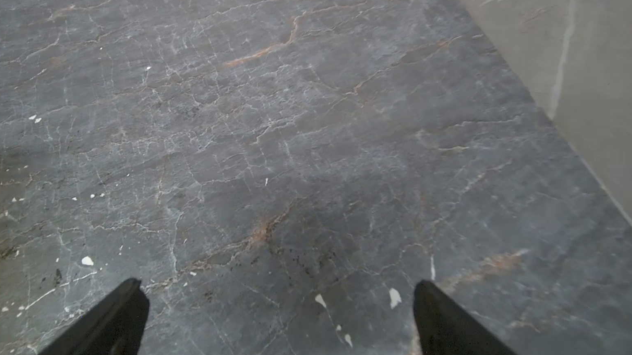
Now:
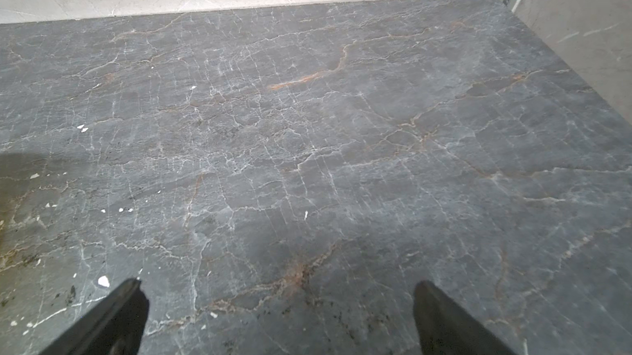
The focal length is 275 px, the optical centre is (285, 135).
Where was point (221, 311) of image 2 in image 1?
[199, 269]
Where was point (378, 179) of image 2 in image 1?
[326, 145]
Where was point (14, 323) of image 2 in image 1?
[5, 309]
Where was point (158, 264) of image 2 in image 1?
[136, 239]
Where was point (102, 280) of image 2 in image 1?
[85, 260]
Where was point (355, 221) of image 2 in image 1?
[308, 182]
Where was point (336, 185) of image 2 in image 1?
[291, 152]
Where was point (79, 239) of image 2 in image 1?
[55, 227]
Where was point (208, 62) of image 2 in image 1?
[160, 40]
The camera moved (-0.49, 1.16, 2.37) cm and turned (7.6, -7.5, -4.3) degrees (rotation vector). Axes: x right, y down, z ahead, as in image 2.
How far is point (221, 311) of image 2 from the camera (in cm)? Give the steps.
In image 1: (199, 269)
Lens distortion: small, but non-square pixels can throw off triangulation
Estimated depth ≈ 16.0 cm
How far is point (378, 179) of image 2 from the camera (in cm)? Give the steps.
In image 1: (326, 145)
Lens distortion: small
Without the rotation = (326, 145) rotated by (-7.6, 7.5, 4.3) degrees = (362, 187)
Disparity in x = 362 - 378 = -16 px
Pixels from centre = 362 - 285 = 77 px
Depth = (focal length * move right - pixels from centre * move ahead) / disparity = (275 * (-0.49) - 77 * 2.37) / (-16) = (-134.75 - 182.49) / (-16) = -317.24 / (-16) = 19.8 cm
